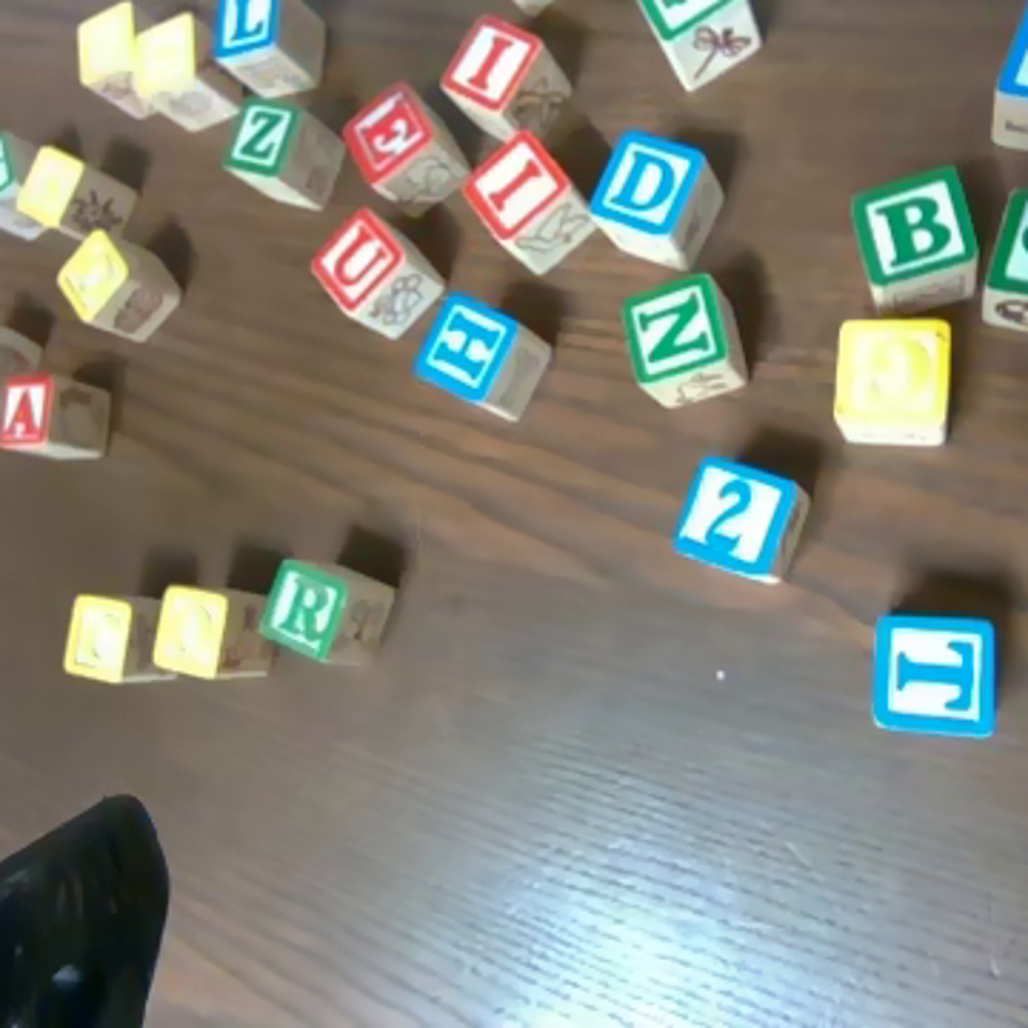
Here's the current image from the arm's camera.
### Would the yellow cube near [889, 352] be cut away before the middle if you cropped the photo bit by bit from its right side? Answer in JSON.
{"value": "yes"}

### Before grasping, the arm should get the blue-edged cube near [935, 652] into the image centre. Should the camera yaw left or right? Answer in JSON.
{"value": "right"}

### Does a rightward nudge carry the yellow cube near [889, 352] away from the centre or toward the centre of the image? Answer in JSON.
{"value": "away from the centre"}

